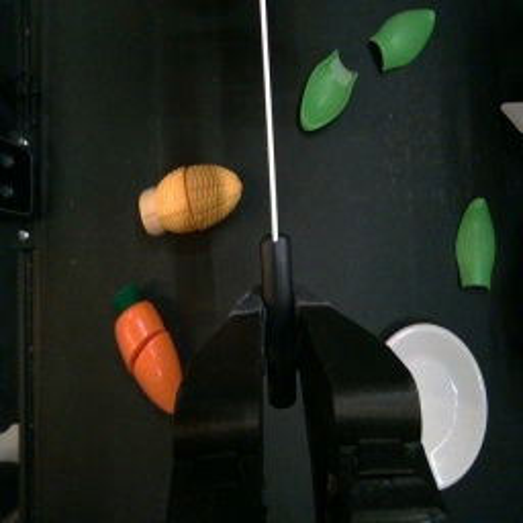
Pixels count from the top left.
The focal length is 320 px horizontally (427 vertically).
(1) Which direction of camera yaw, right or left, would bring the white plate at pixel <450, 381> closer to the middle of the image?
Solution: right
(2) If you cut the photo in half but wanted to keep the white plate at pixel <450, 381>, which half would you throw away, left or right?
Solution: left
